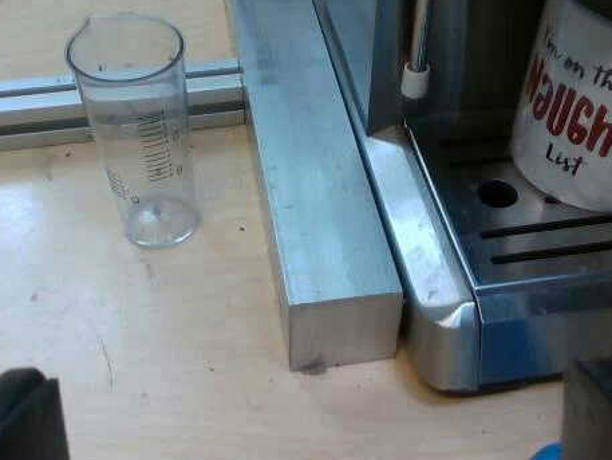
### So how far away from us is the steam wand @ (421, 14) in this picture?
36.8 cm.

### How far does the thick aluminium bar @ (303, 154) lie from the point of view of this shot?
41.3 cm.

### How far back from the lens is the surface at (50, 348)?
39.3 cm.

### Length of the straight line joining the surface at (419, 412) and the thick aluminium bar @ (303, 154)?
13.9 cm.

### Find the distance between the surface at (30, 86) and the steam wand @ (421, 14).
24.9 cm.

